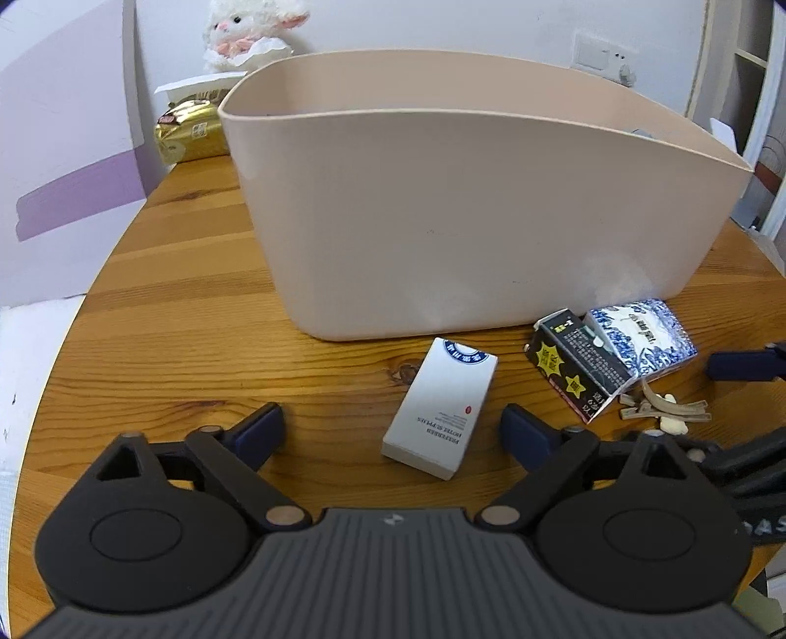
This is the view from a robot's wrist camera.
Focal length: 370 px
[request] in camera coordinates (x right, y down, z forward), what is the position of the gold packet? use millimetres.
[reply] (-246, -227, 347)
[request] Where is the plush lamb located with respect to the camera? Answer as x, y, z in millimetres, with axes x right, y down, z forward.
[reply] (-196, -393, 353)
